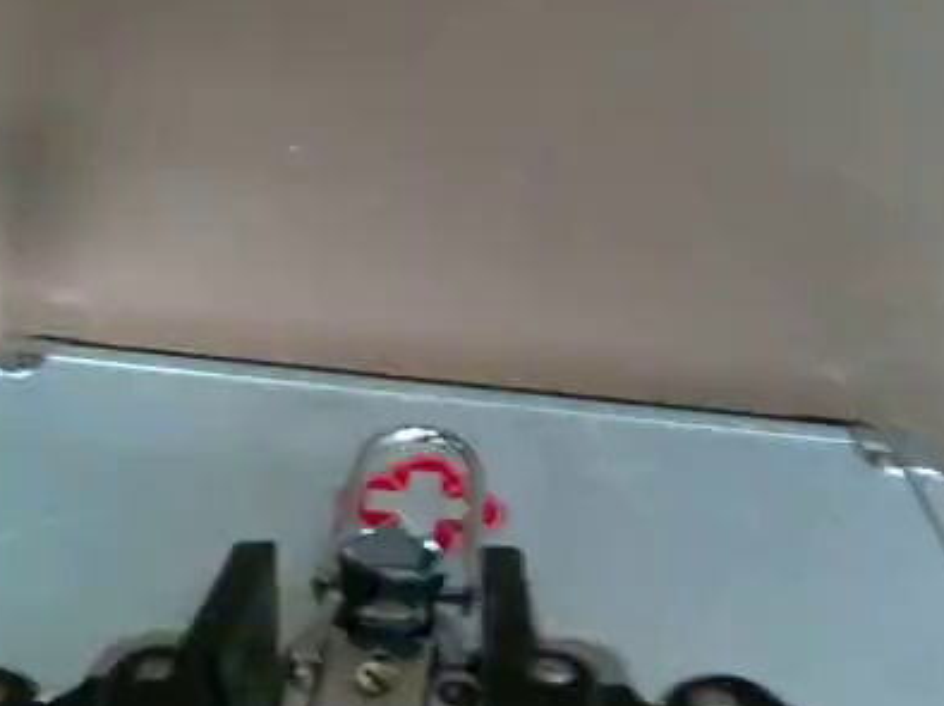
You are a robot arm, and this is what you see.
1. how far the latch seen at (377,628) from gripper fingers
approximately 0.9 cm
